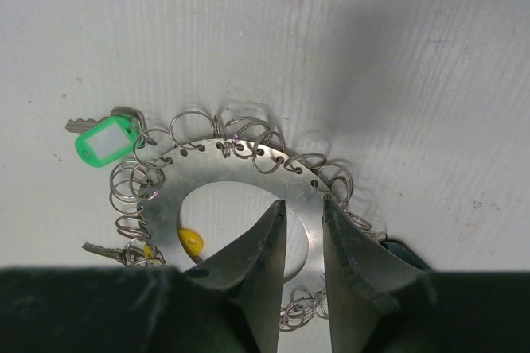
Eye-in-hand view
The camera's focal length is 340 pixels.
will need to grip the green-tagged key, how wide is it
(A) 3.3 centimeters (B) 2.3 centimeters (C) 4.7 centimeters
(B) 2.3 centimeters
